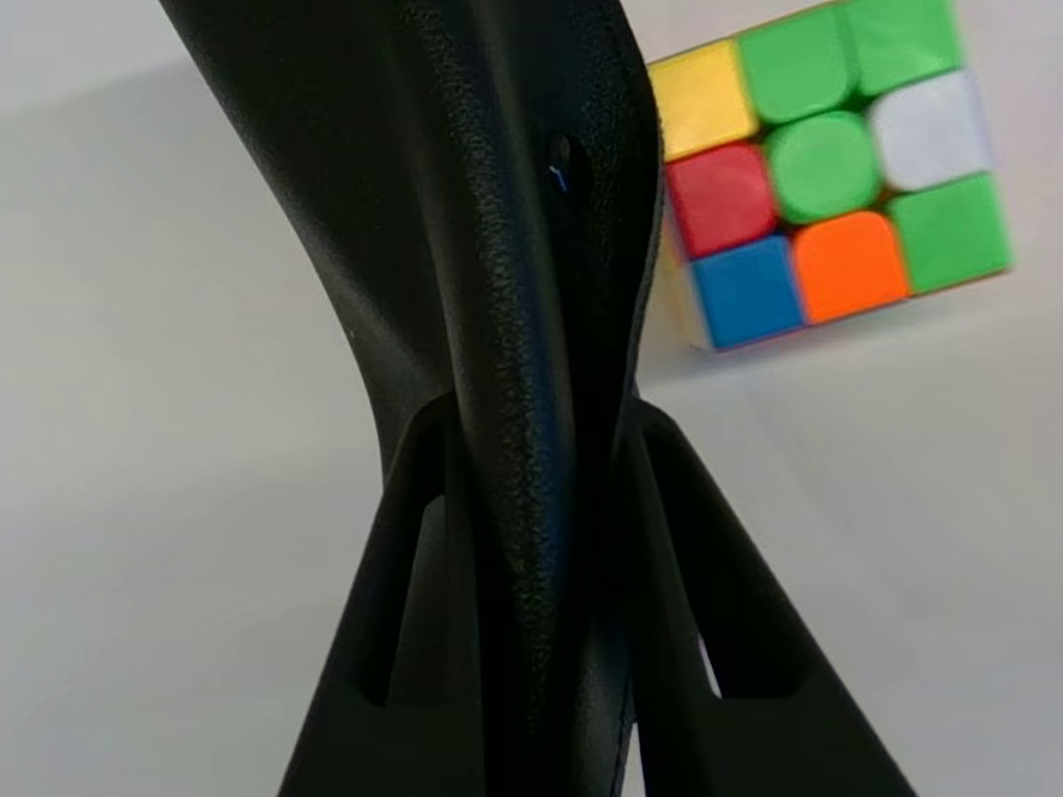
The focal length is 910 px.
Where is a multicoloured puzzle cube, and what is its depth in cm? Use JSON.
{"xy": [836, 217], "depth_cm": 16.4}
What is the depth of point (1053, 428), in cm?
21.3
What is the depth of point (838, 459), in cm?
22.2
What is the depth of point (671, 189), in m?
0.168
